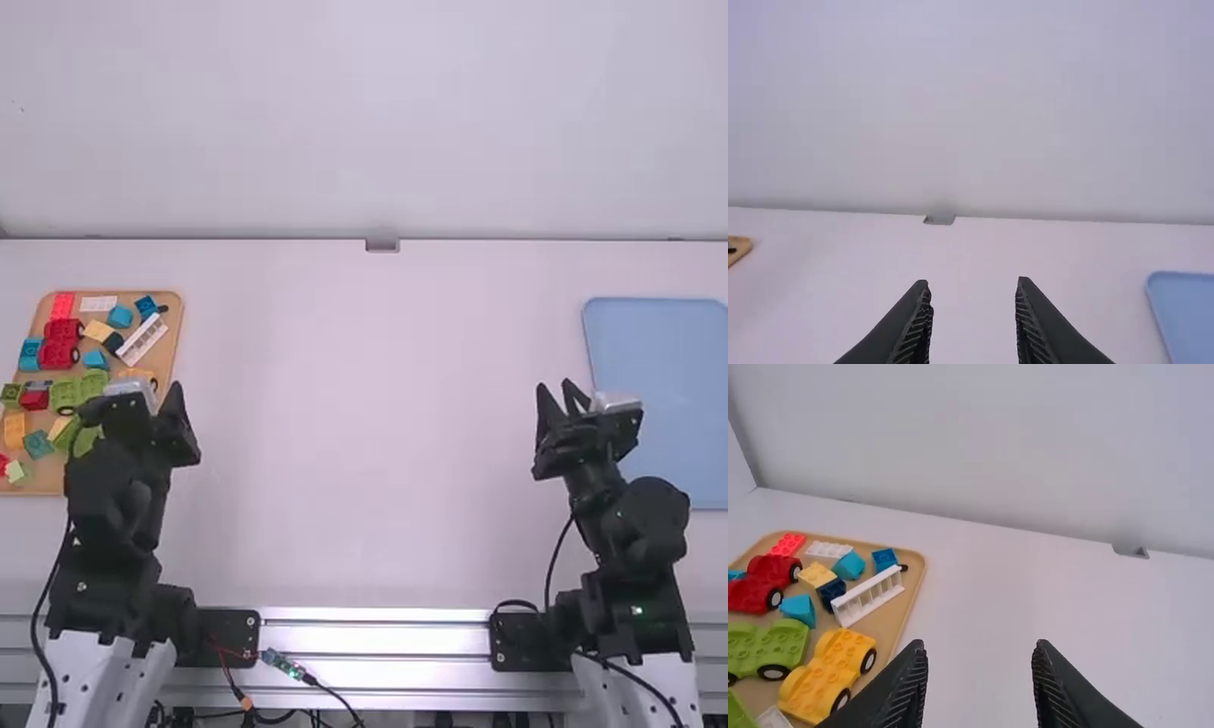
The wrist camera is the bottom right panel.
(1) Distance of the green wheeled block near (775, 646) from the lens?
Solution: Around 318 mm
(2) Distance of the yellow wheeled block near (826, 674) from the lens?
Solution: Around 301 mm
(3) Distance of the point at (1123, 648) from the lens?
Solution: Around 390 mm
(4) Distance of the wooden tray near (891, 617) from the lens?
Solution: Around 389 mm
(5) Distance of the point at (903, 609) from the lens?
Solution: Around 401 mm
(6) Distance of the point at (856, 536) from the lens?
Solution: Around 510 mm
